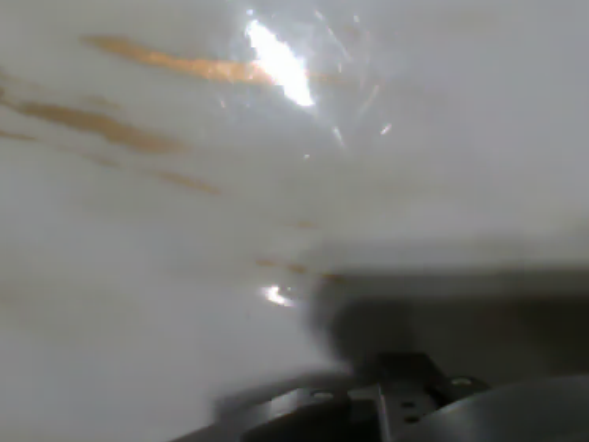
In this picture, how far from the camera is the spot at pixel x=125, y=273 (cm)? Answer in JSON.

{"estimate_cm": 21.9}

I'm wondering how far the spot at pixel x=125, y=273 is from the spot at pixel x=427, y=269. Measure in cm. Answer in JSON.

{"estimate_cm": 9.2}

Would you say the spot at pixel x=65, y=97 sits under 50 cm away from the camera? Answer in JSON.

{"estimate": true}

Give the 3D distance separating the spot at pixel x=389, y=172 and the spot at pixel x=332, y=193. Measure in cm. Answer in JSON.

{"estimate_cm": 1.8}

